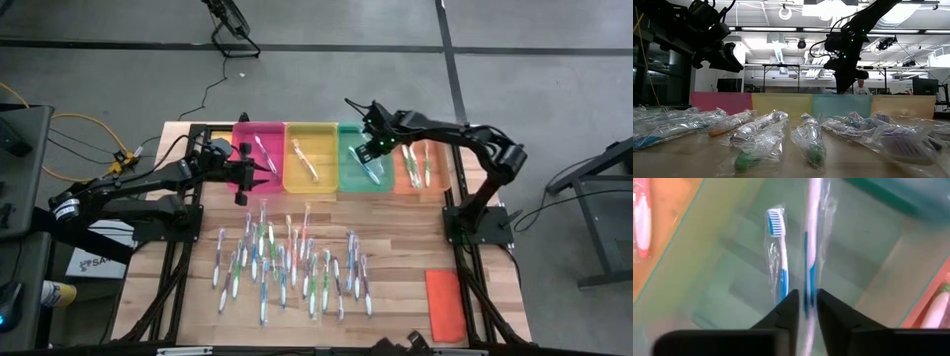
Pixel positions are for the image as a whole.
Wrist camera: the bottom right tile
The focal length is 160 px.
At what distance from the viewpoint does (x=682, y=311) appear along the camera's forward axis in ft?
0.626

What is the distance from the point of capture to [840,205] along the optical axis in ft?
0.555

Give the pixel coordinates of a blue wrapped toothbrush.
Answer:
(810, 252)

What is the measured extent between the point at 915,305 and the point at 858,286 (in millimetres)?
61

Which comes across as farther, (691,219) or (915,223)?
(691,219)

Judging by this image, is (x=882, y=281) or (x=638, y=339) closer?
(x=882, y=281)

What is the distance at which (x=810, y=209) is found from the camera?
16.8 centimetres

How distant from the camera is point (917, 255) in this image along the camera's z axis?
161 mm

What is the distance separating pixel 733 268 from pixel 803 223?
94 millimetres

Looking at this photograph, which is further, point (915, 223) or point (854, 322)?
point (915, 223)

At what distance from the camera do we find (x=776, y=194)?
0.176 meters

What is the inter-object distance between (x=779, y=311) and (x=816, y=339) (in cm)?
12.1

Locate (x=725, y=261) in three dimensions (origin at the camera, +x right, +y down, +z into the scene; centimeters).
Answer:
(-7.9, -0.6, 18.4)

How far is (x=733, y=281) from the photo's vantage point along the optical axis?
0.184 m

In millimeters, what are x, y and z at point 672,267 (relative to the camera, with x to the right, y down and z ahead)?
(-146, 1, 189)

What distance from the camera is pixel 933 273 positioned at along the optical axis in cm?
16.1

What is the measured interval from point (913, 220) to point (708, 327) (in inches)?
9.95

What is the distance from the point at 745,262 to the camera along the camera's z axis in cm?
18.2
